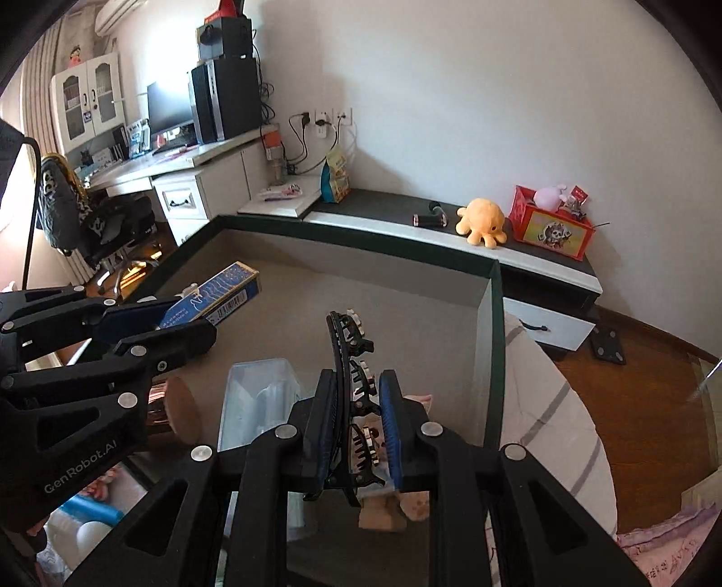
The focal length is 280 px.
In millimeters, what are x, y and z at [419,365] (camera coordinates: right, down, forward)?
(47, 42, 200)

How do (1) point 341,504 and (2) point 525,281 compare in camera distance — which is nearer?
(1) point 341,504

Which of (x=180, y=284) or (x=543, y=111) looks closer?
(x=180, y=284)

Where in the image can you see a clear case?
(259,398)

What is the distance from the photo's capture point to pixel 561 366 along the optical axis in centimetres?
97.4

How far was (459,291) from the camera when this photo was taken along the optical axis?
9.00 inches

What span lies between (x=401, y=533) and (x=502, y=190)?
123.4 cm

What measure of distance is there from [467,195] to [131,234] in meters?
1.832

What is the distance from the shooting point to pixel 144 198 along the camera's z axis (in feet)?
4.245

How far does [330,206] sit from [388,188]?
296 millimetres

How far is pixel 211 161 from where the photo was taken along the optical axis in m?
0.825

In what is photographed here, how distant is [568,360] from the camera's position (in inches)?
39.01

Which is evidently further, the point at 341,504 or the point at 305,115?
the point at 305,115

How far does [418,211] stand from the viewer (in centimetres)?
104.3

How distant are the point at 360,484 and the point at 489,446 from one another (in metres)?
0.064

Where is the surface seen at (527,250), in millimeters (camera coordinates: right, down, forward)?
(632, -215, 871)

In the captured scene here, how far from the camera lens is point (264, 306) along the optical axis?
241 mm

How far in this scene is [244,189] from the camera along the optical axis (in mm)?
1030

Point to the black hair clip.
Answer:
(354, 398)
